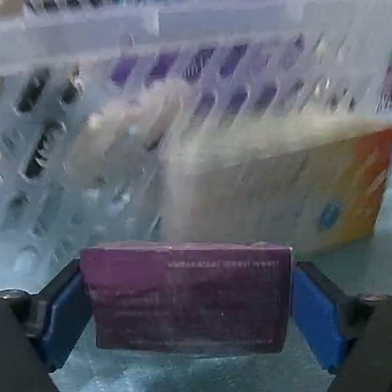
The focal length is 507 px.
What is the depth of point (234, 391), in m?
0.179
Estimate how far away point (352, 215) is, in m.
0.245
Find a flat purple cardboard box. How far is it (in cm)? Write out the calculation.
Pixel: (188, 297)
Endpoints: (88, 298), (290, 300)
Size in pixels = sqrt((290 - 88)^2 + (300 - 298)^2) = 202 px
Actual size: about 5.6 cm
Depth = focal length * actual size / size in pixels = 507 * 5.6 / 202 = 14.1 cm
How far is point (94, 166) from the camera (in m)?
0.193
